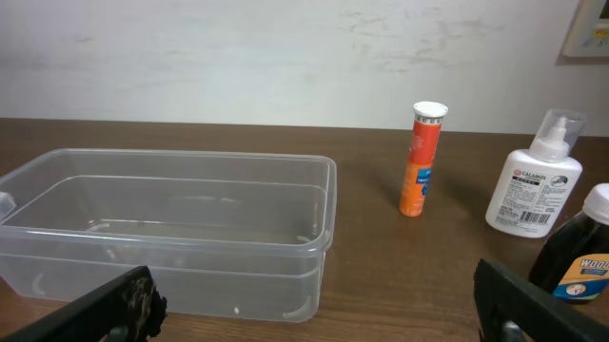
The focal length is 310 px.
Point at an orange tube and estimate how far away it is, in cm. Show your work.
Location: (420, 160)
Endpoints: (403, 214), (432, 101)
Size in pixels = sqrt((432 - 403)^2 + (214 - 101)^2) = 117 px
Real size: about 14.0 cm
Depth = focal length * real size / size in pixels = 310 * 14.0 / 117 = 37.1 cm
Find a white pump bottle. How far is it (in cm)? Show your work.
Location: (535, 187)
Endpoints: (516, 235), (565, 111)
Size in pixels = sqrt((565 - 516)^2 + (235 - 111)^2) = 133 px
Real size: about 13.8 cm
Depth = focal length * real size / size in pixels = 310 * 13.8 / 133 = 32.2 cm
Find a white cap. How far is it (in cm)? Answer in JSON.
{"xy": [598, 203], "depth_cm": 22.8}
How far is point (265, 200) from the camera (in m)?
0.343
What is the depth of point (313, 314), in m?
0.261
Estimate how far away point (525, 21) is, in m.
0.496
